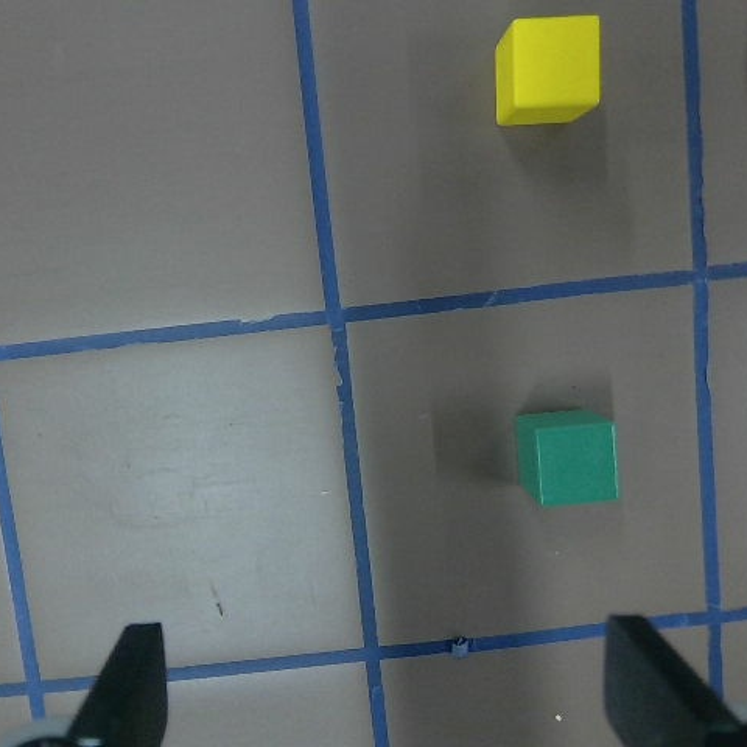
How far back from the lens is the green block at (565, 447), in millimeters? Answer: 440
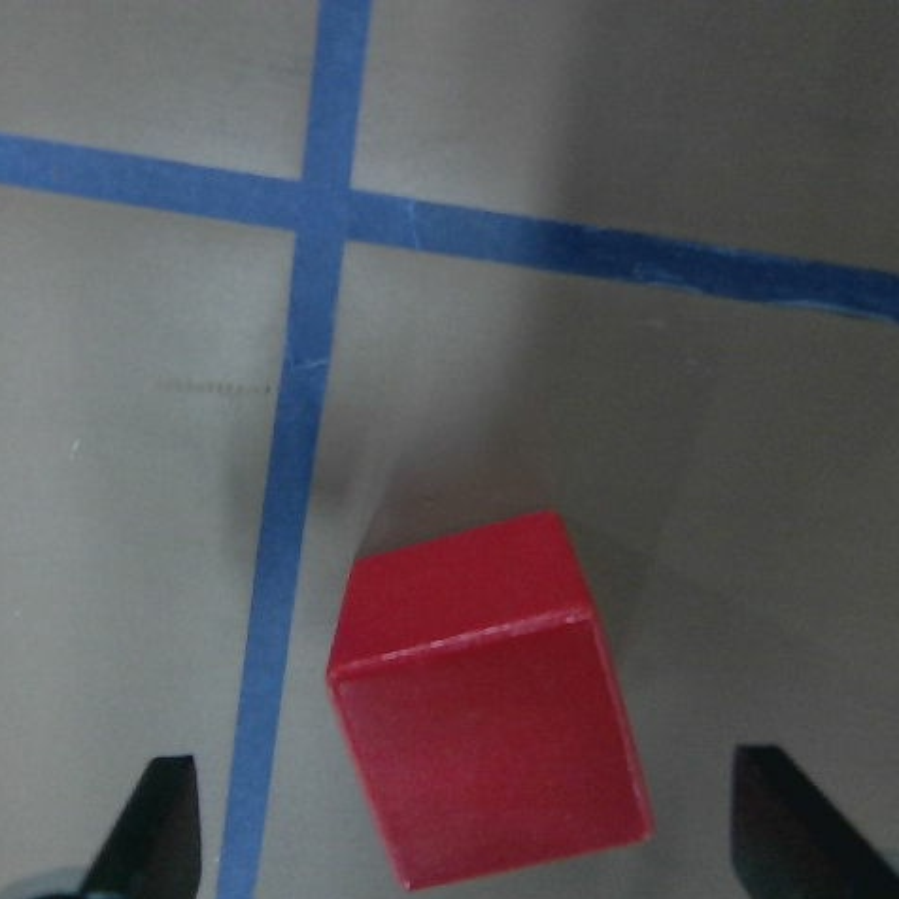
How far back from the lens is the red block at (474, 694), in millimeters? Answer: 146
